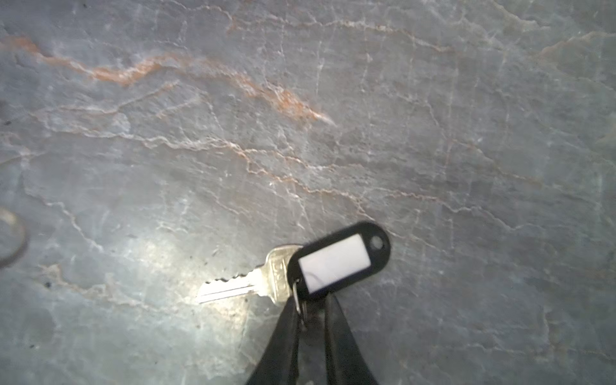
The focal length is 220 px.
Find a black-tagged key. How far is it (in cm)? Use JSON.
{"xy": [349, 254], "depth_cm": 9.7}
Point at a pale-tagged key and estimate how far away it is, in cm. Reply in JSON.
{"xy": [264, 281], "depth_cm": 9.8}
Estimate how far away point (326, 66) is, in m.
0.108
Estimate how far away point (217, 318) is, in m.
0.097
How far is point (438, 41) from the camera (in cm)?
10.9
